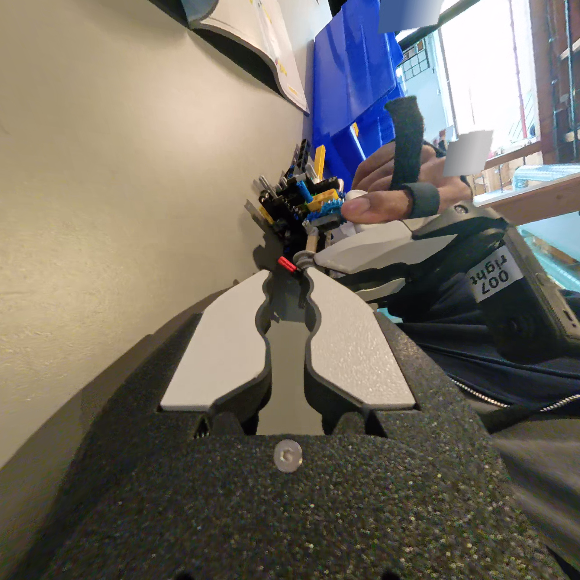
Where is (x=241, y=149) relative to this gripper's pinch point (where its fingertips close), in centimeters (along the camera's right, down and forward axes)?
(-3.6, -9.5, 3.8)

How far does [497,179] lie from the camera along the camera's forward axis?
15.995 feet

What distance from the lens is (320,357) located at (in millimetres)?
76

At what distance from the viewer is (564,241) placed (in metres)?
3.339

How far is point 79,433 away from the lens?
80 mm

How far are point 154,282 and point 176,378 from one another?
57 millimetres

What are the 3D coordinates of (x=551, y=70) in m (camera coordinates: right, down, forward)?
(3.960, -3.328, 3.690)

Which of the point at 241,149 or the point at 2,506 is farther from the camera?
the point at 241,149

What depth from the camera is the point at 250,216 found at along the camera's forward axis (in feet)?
0.580

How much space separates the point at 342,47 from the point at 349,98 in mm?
126

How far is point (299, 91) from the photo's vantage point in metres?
0.299

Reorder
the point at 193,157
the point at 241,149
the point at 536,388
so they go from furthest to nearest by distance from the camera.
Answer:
the point at 536,388 > the point at 241,149 > the point at 193,157

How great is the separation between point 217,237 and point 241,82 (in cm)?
14.9

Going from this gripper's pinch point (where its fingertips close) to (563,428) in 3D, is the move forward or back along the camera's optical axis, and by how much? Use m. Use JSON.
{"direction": "forward", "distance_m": 0.063}

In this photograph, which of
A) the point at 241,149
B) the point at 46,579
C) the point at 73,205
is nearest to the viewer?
the point at 46,579

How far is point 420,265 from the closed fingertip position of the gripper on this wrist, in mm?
108

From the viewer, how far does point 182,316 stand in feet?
0.388

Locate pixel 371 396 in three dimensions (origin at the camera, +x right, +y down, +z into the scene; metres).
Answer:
(0.022, 0.028, 0.065)

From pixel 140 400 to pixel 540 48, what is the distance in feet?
20.868

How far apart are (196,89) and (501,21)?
6.491 meters

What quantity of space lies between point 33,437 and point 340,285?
11.4cm

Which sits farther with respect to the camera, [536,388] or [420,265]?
[536,388]

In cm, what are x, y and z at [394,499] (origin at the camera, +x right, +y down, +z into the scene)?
(1.9, 3.8, 4.4)

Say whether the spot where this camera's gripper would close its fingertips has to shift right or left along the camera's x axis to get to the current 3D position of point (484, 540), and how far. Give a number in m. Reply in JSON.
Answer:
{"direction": "right", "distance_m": 0.032}

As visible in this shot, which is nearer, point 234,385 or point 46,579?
point 46,579

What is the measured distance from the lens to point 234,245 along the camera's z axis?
0.158 metres

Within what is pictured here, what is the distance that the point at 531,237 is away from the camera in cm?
412.9
